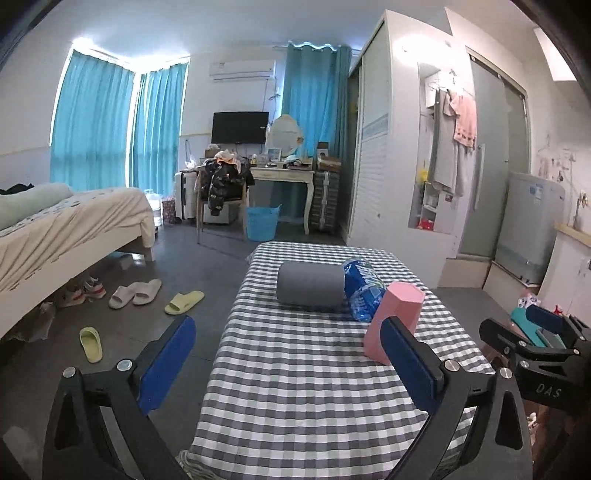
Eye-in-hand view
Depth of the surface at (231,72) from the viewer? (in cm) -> 220.3 centimeters
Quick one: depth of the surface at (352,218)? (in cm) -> 213.3 centimeters
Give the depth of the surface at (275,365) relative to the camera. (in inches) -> 9.8 inches
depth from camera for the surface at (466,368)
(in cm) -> 21.6 centimeters
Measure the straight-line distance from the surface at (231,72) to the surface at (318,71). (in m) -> 1.138 meters
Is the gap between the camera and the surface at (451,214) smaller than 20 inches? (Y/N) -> N
